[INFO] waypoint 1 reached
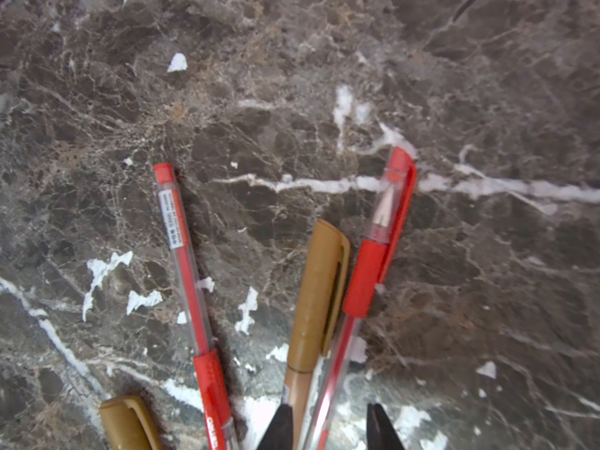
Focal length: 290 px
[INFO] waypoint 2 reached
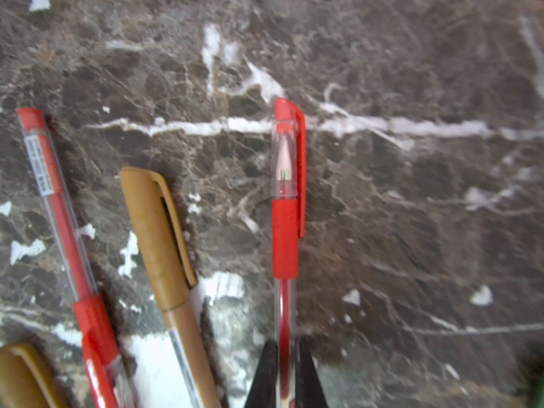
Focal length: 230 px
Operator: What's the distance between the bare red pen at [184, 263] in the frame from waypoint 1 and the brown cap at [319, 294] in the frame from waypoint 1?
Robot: 6.5 centimetres
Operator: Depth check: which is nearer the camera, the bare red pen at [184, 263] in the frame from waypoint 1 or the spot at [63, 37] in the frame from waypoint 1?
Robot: the bare red pen at [184, 263] in the frame from waypoint 1
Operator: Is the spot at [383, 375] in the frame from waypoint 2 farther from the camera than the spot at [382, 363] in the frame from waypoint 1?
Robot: no
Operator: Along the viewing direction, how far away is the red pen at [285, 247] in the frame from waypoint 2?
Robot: 9.0 centimetres
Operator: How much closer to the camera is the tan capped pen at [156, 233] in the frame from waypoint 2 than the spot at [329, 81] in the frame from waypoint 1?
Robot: 3.1 centimetres
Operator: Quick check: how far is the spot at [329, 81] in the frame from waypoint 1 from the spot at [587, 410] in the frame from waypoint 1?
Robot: 16.1 centimetres
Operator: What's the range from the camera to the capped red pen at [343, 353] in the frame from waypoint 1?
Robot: 12.1 centimetres
